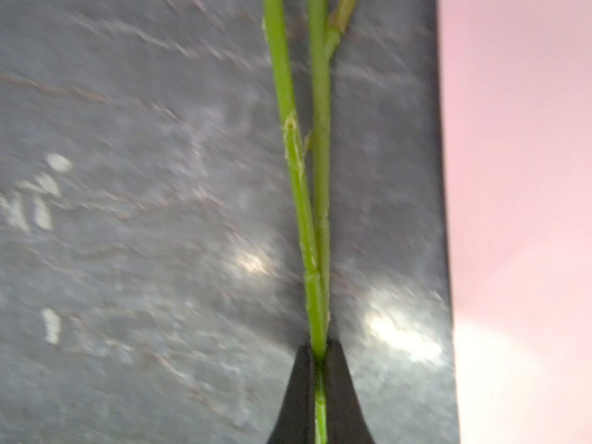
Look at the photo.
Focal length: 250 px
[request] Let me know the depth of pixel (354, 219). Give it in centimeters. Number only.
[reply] 7.8
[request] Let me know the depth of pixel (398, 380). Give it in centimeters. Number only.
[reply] 9.6
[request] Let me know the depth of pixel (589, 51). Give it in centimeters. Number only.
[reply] 5.5
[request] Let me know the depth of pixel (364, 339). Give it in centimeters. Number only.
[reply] 9.2
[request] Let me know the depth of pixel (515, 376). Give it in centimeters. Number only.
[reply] 8.7
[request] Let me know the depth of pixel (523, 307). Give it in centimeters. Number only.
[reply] 7.8
